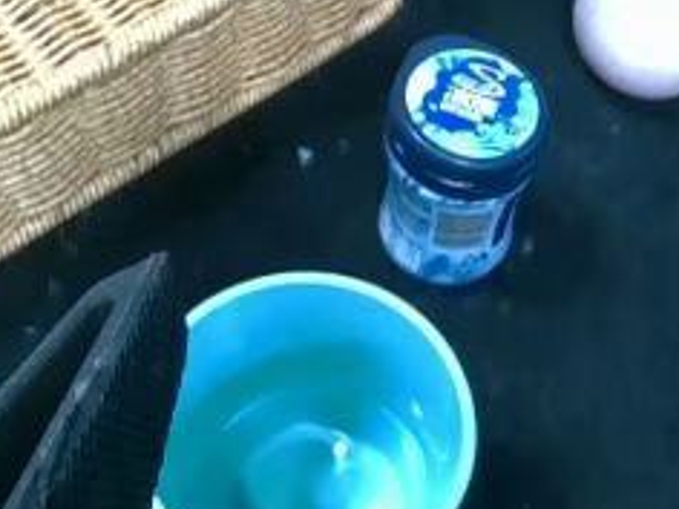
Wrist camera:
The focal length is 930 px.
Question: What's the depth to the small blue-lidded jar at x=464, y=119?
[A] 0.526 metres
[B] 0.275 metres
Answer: B

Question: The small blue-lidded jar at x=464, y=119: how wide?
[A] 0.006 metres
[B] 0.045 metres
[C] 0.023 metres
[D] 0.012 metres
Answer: B

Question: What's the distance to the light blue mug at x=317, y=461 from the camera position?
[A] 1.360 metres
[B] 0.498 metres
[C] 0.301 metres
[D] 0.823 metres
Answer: C

